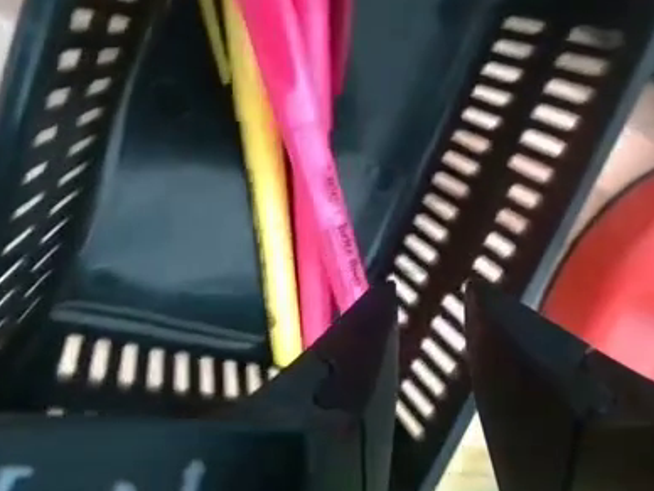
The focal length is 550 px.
Does the left side of the frame lie nearer to the black bin seen at <101, 316> than the right side does?
yes

When adding a border on one side to centre the black bin seen at <101, 316>, which side gets the border, right or left?
left

